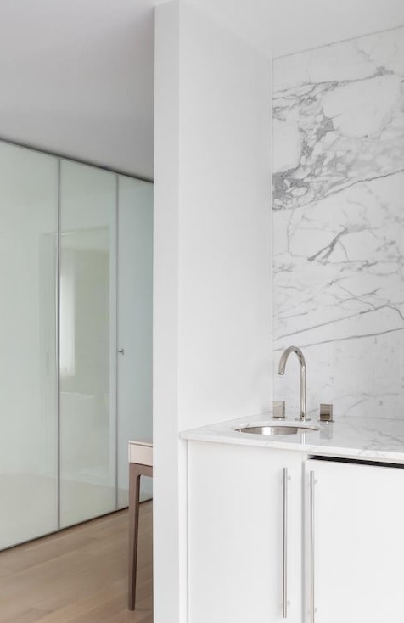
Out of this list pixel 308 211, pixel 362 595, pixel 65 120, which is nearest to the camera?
pixel 362 595

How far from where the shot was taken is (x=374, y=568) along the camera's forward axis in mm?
2044

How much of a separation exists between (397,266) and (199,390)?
0.92 meters

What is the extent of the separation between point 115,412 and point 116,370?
0.30 metres

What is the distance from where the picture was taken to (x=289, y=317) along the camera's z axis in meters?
2.96

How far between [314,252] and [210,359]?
689 mm

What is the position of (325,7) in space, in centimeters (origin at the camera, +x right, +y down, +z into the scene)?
(45, -112, 255)

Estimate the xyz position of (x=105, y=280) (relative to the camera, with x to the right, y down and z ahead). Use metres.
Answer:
(-0.67, -0.22, 4.85)

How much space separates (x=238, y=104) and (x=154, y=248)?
753mm

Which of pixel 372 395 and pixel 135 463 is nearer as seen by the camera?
pixel 372 395

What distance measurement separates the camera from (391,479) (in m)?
2.02

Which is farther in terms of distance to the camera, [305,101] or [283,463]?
[305,101]

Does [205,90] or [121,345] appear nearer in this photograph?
[205,90]

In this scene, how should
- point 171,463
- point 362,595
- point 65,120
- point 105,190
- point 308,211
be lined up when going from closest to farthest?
point 362,595 < point 171,463 < point 308,211 < point 65,120 < point 105,190

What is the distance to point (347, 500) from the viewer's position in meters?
2.10

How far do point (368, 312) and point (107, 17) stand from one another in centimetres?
152

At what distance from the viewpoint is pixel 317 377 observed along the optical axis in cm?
287

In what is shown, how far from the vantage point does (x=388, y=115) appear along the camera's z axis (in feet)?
9.01

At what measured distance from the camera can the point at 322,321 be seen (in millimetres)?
2877

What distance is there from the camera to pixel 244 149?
2.84 m

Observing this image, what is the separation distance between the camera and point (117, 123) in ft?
13.0

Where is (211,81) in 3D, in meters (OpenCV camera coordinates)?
(0.04, -0.87, 2.63)

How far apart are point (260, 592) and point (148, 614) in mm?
1042
